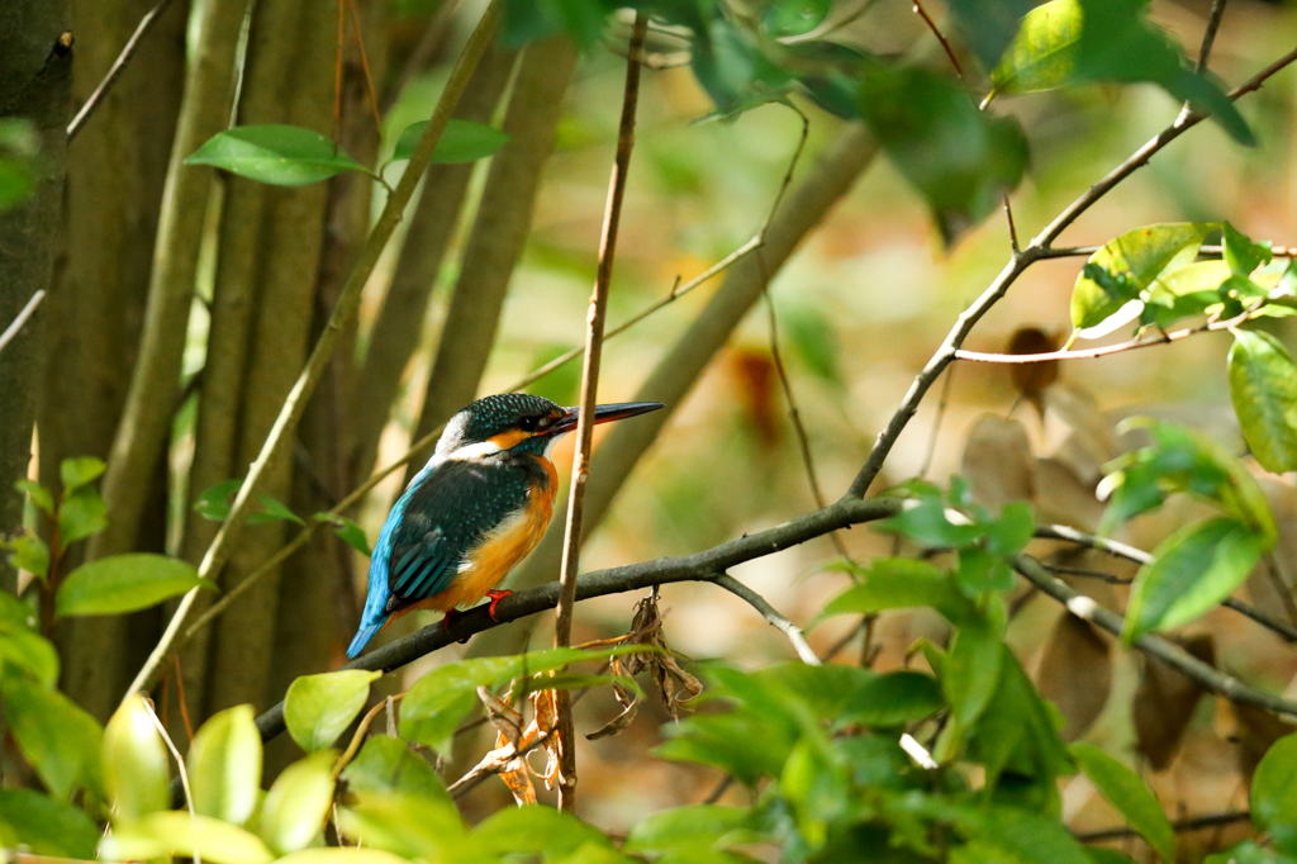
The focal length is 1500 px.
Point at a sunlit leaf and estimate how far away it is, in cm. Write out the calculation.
Pixel: (275, 155)
Endpoints: (186, 158), (360, 164)
Apparent size = √((360 − 186)² + (164 − 158)²) = 174 px
Physical size ≈ 6.3 cm
Depth = focal length × physical size / apparent size = 1500 × 6.3 / 174 = 54.3 cm
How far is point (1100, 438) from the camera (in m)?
0.651
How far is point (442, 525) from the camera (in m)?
0.674
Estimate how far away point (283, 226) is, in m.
0.672
